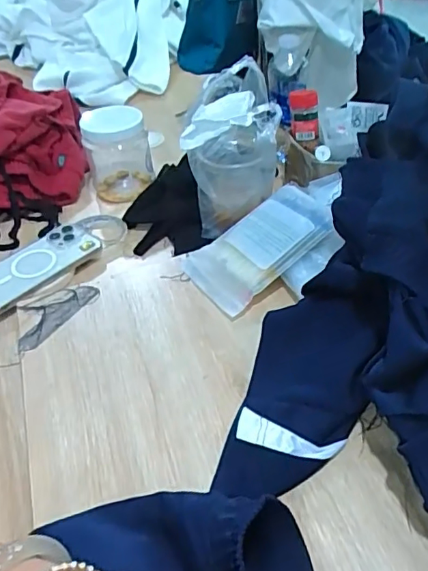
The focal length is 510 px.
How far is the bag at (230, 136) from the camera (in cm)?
64.7
